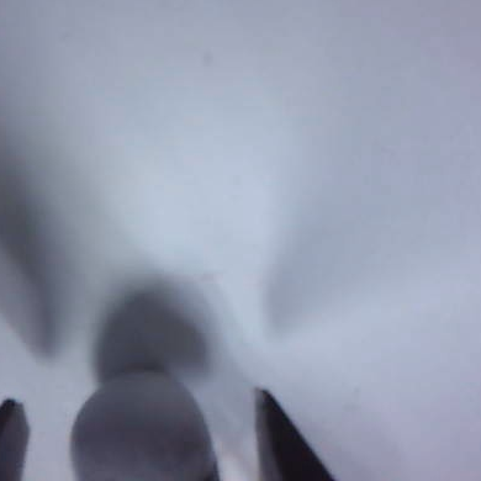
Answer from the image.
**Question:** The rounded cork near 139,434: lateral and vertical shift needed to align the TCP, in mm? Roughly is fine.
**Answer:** 0 millimetres to the right, then 4 millimetres down

